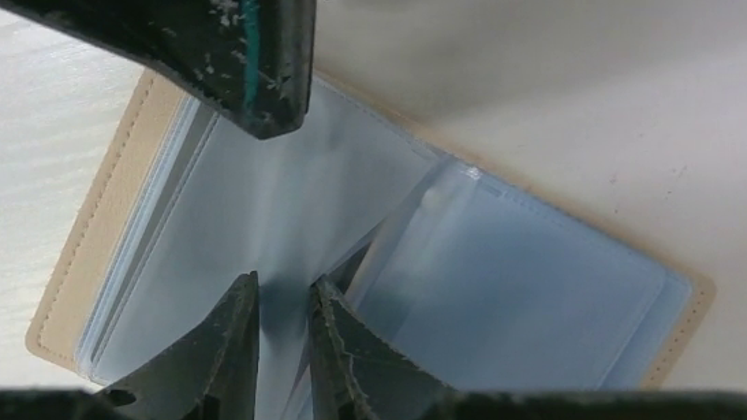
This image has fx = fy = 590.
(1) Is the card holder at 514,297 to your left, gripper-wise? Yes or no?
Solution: no
